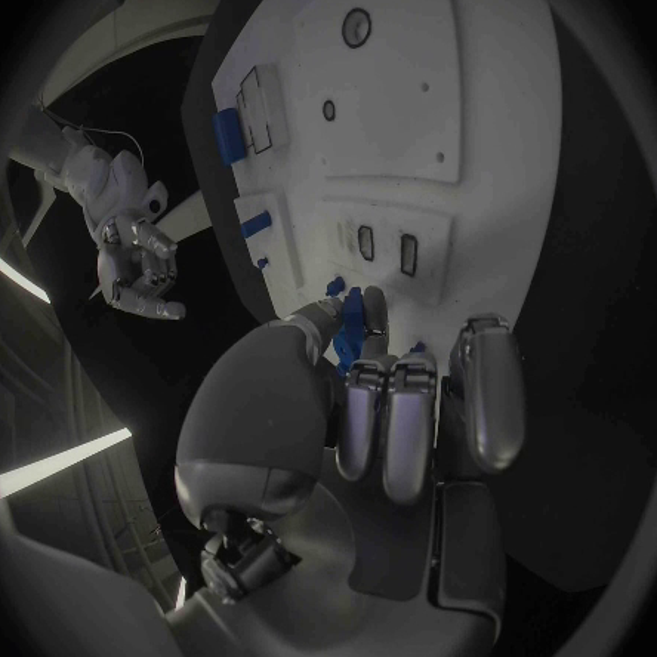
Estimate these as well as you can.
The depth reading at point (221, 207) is 0.428m.
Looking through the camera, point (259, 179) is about 0.232m away.
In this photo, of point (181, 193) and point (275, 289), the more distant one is point (181, 193).
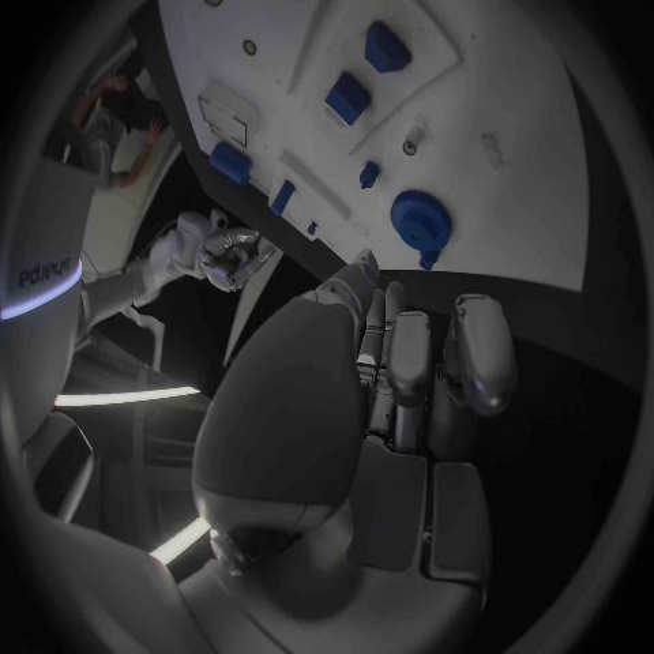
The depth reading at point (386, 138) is 0.108m.
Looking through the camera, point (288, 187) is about 0.204m away.
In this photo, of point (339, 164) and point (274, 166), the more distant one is point (274, 166).
